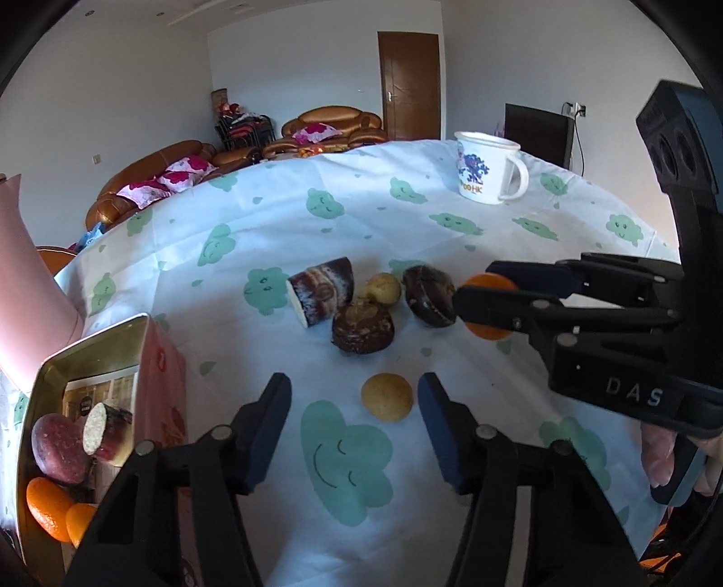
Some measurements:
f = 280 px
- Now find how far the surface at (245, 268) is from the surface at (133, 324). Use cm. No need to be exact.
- Around 13 cm, point to point.
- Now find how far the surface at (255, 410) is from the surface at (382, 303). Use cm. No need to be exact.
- Around 12 cm, point to point.
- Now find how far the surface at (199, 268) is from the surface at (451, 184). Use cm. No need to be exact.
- Around 38 cm, point to point.
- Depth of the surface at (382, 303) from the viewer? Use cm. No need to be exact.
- That's 19 cm.
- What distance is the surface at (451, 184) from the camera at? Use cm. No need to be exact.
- Estimated at 39 cm.
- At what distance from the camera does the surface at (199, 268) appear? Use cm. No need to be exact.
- Looks like 27 cm.
